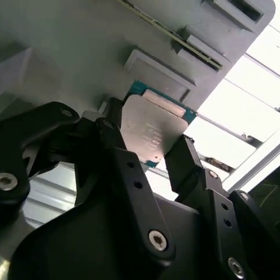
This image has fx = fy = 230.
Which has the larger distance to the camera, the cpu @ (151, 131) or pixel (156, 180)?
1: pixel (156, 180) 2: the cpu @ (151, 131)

1

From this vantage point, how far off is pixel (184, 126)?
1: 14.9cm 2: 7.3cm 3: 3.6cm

1

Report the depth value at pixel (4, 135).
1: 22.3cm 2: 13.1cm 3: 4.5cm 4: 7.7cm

4

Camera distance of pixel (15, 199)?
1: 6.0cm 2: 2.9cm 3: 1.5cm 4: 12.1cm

1

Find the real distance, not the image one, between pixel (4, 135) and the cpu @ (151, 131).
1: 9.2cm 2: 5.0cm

1

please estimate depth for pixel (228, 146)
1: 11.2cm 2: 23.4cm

2

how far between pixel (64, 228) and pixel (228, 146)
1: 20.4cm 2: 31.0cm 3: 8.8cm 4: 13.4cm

1

